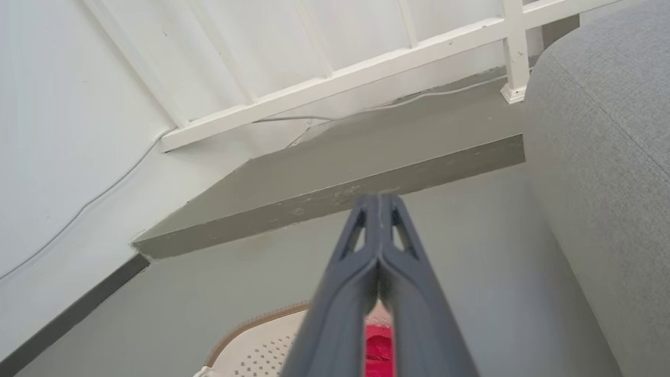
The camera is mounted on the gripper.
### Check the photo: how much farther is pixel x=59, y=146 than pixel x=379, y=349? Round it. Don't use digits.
Thirty-nine centimetres

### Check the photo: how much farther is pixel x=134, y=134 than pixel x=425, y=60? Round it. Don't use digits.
Fifteen centimetres

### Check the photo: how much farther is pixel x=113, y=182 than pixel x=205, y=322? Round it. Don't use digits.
Fourteen centimetres

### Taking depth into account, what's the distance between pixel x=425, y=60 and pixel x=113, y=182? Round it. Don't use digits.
Seventy-nine centimetres

